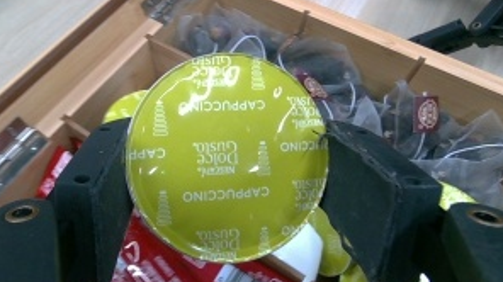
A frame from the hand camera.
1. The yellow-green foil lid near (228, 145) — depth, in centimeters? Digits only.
8
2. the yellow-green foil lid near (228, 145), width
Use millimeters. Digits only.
47
